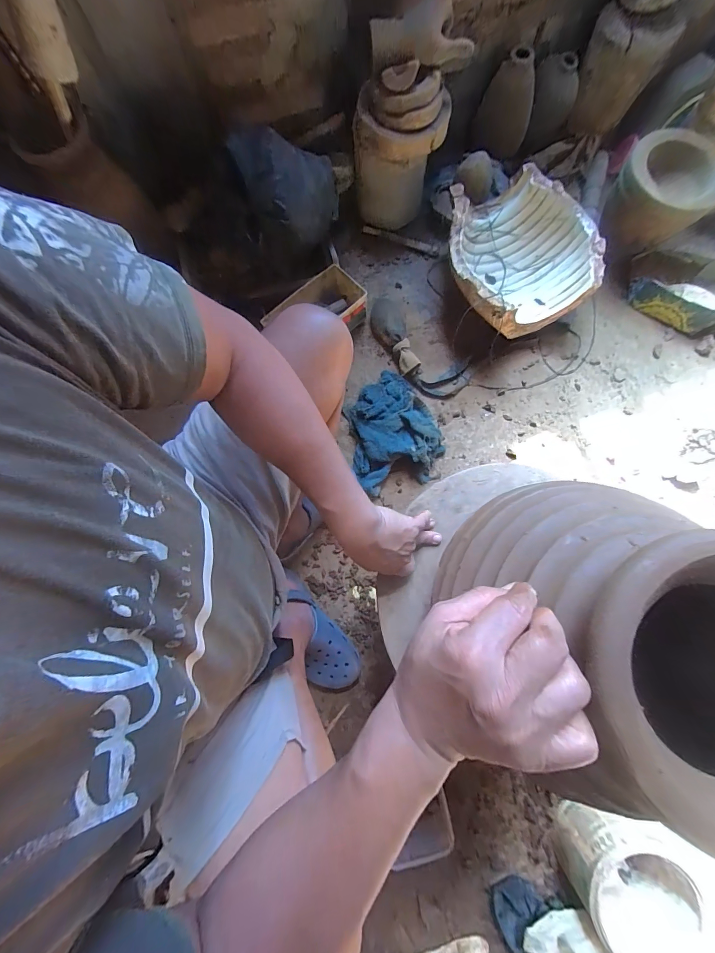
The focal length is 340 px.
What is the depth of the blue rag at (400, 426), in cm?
80.6
